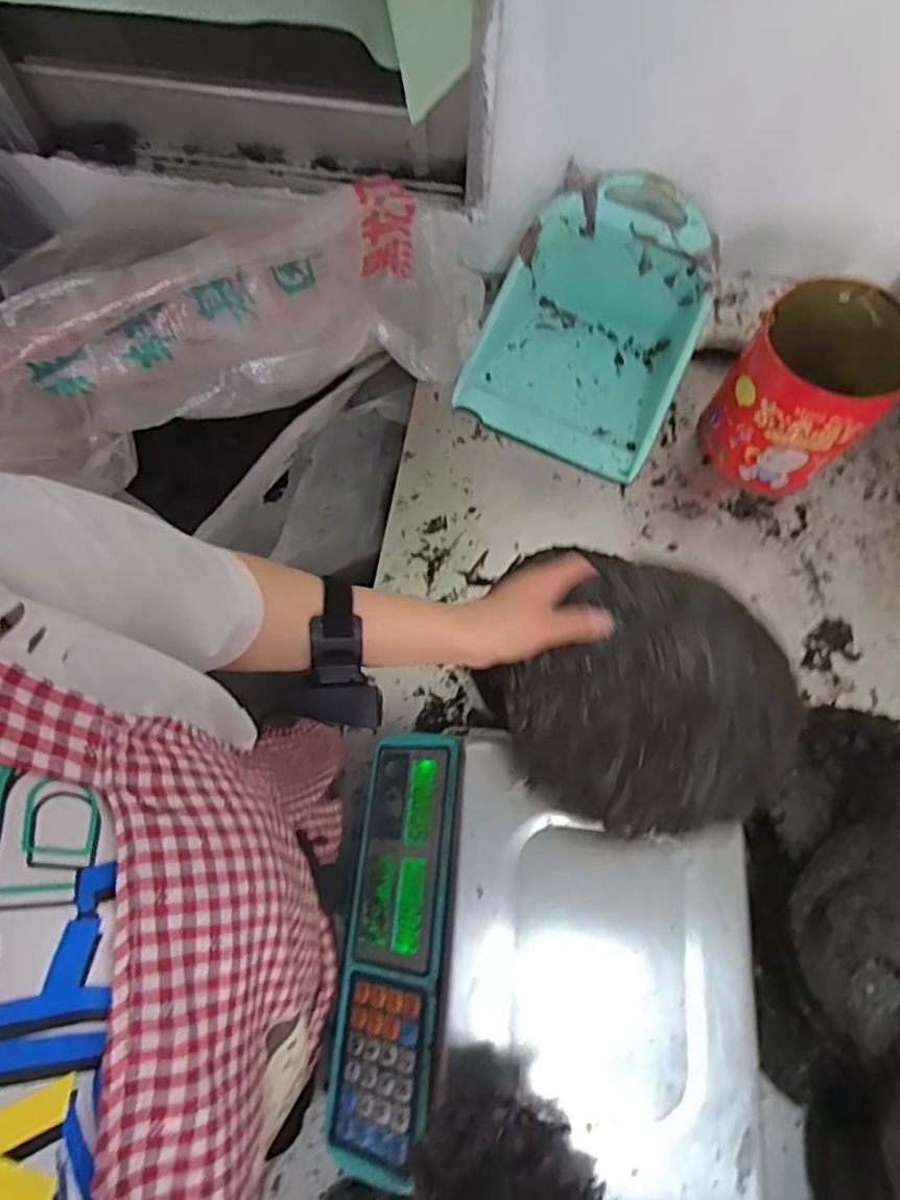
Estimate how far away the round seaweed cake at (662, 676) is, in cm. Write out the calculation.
Endpoints: (476, 687), (798, 687)
Real size ≈ 23.5 cm
Size in pixels = 798 − 476 = 322 px
Focal length ≈ 650 px
Distance from the camera = focal length × real size / size in pixels = 650 × 23.5 / 322 = 47.4 cm
